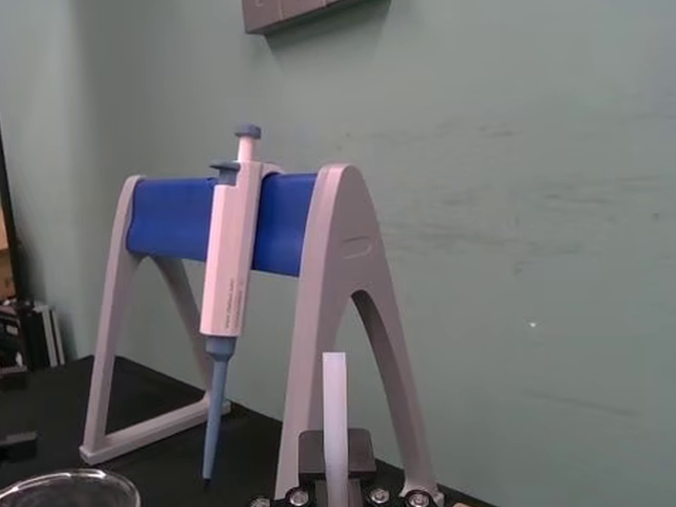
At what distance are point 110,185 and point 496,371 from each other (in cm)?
100.8

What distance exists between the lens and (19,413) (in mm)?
654

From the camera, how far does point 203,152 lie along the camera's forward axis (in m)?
1.059

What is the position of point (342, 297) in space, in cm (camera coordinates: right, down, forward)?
(0.3, 2.7, 35.2)

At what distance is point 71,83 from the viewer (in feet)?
4.475

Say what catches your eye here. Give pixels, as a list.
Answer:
- rod (334, 421)

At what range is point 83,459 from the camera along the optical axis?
0.545 m

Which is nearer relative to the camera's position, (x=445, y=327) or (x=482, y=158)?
(x=482, y=158)

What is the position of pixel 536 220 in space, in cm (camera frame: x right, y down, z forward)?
(23.2, -3.9, 67.3)

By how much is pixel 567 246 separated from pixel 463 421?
28.9 centimetres

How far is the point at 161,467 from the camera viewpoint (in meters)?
0.525

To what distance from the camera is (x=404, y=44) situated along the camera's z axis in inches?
29.18

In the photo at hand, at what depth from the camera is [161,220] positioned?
49.6 centimetres

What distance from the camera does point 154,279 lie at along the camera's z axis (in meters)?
1.269

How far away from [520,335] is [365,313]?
390 mm

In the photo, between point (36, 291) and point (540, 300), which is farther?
point (36, 291)

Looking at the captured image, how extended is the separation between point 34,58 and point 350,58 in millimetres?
1118

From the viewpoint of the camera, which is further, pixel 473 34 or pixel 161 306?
pixel 161 306
